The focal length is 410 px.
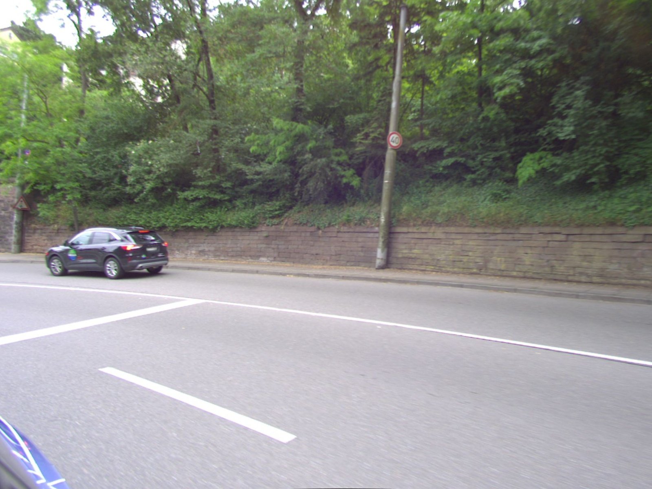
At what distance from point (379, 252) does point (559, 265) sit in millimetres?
5908

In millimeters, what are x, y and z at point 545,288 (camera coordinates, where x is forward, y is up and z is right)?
(8947, -973, 4955)

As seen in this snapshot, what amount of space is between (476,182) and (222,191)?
12.5 meters

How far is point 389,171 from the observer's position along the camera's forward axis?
14.7 meters

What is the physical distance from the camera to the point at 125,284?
12489 mm

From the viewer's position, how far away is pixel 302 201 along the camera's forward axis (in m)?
18.3

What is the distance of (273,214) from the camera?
18327mm

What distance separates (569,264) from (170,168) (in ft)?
56.4

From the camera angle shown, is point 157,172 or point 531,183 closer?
point 531,183

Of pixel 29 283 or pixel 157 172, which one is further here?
pixel 157 172

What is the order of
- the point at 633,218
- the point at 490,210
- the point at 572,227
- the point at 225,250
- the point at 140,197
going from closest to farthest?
1. the point at 633,218
2. the point at 572,227
3. the point at 490,210
4. the point at 225,250
5. the point at 140,197

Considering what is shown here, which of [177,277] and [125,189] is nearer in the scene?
[177,277]

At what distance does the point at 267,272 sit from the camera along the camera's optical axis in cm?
1404

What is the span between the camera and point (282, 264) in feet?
57.7

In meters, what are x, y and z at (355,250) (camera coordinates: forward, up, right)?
(15.94, -0.22, 1.19)

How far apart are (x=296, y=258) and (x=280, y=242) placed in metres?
1.11

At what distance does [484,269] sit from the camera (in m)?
12.8

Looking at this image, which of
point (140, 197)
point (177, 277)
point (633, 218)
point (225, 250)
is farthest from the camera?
point (140, 197)

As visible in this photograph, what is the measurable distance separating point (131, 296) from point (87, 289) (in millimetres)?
2392

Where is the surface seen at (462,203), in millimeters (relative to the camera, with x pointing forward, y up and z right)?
(13826, 1376, 4737)

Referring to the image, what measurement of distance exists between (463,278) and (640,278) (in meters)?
4.34

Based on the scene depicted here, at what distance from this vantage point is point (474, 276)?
40.7ft

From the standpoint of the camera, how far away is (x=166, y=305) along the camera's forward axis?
885cm
